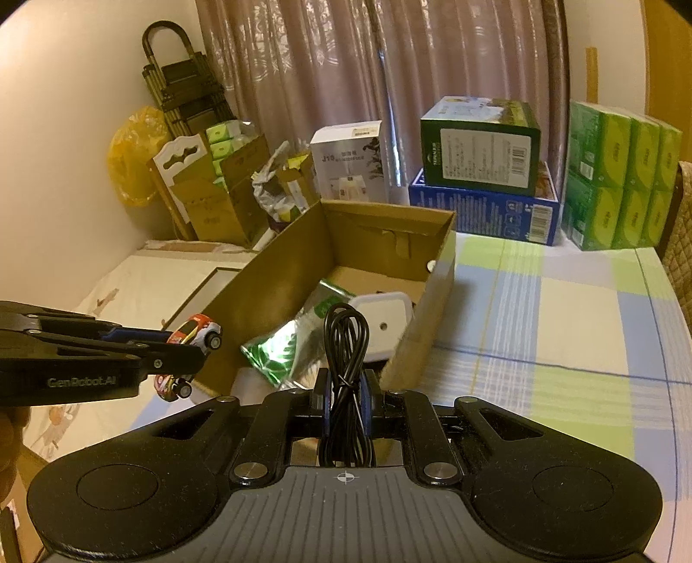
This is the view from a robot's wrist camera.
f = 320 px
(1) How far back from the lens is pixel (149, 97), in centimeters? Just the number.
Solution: 127.4
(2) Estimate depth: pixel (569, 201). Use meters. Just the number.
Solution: 0.484
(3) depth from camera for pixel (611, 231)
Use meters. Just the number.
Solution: 0.443
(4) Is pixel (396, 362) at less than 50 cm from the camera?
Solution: Yep
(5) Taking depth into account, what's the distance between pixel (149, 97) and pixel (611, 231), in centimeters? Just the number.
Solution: 202.5
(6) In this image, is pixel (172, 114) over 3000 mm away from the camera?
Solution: Nope
